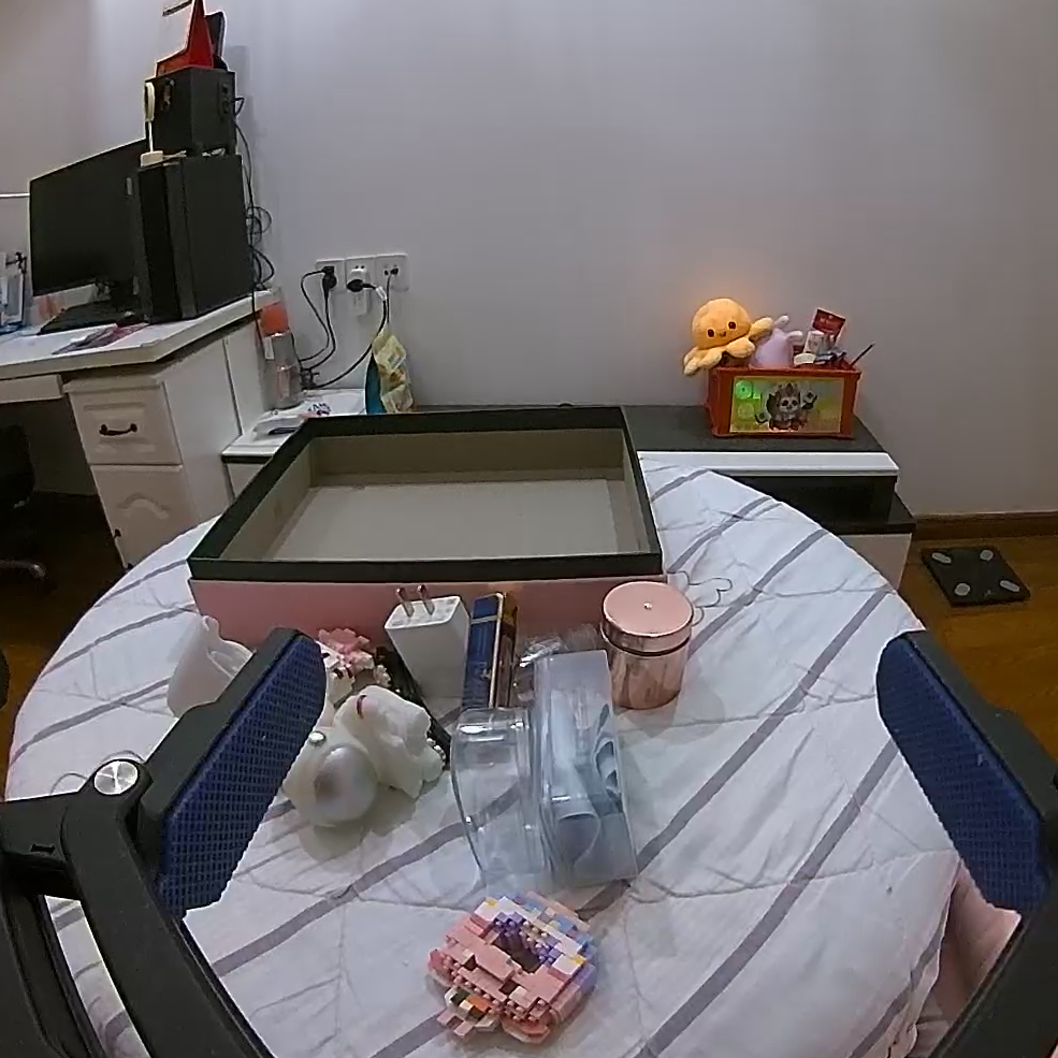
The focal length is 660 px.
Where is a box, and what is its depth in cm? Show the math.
Location: (749, 399)
Edges: (782, 435), (783, 368)
Size in the image = √((783 - 782)² + (435 - 368)²) = 67 px
Real size ≈ 14.8 cm
Distance from the camera = focal length · real size / size in the image = 660 · 14.8 / 67 = 145.8 cm
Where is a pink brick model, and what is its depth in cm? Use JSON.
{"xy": [516, 966], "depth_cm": 17.0}
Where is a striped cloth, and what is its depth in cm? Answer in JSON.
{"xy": [767, 952], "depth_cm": 18.5}
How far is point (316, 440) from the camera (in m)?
0.547
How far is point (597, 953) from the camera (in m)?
0.191
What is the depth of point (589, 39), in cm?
130.9
